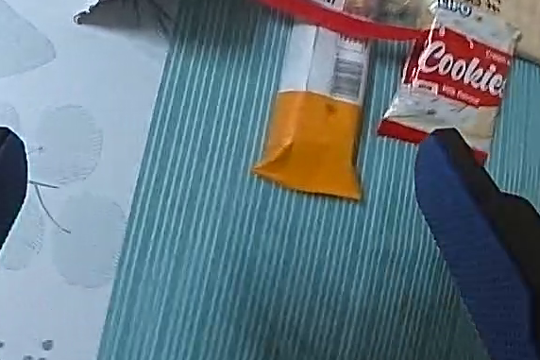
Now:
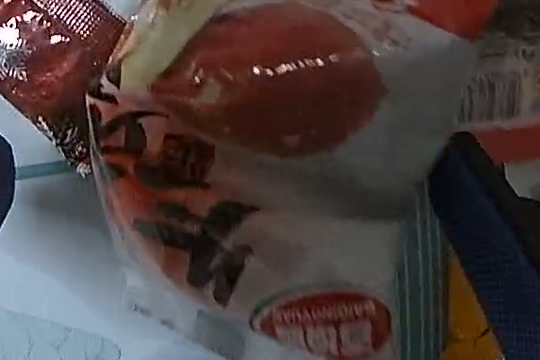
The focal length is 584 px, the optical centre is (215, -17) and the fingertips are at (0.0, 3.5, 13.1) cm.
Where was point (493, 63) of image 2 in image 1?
out of view
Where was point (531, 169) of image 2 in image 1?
[338, 43]
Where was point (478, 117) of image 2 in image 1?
out of view
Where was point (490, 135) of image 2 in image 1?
[308, 2]
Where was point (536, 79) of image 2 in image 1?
out of view
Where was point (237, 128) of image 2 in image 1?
out of view
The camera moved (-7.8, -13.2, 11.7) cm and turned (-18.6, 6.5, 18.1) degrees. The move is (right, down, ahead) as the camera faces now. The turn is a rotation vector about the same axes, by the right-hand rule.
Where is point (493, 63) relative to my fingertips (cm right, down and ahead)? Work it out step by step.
Same point in image 1: out of view, so can't triangulate
Depth by eye ≈ 15.4 cm
Right of the camera ≈ 8.0 cm
Down from the camera ≈ 2.3 cm
Offset = (right, down, depth) - fingertips = (8.0, 2.3, 15.4) - (0.0, 3.5, 13.1) = (8.0, -1.2, 2.3) cm
Would the fingertips close on that exact spot? no
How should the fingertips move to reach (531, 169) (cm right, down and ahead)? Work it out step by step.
Same point in image 1: (338, 43)
Lens distortion: too large to triangulate
Depth by eye ≈ 15.6 cm
Right of the camera ≈ 9.9 cm
Down from the camera ≈ 5.8 cm
Offset = (right, down, depth) - fingertips = (9.9, 5.8, 15.6) - (0.0, 3.5, 13.1) = (9.9, 2.3, 2.5) cm
Would the fingertips close on that exact spot? no
